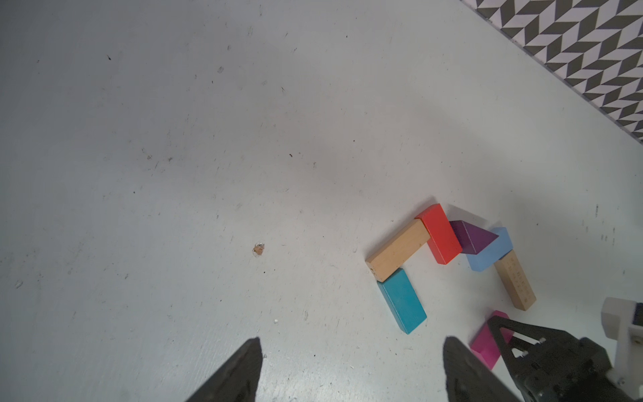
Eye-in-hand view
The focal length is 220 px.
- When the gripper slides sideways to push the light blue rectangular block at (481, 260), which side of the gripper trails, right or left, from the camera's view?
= left
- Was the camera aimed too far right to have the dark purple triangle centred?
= no
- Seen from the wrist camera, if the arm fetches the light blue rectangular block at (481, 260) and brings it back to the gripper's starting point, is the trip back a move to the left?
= yes
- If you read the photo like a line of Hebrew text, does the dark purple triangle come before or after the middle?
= before
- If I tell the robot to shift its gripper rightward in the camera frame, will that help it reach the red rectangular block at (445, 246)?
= yes
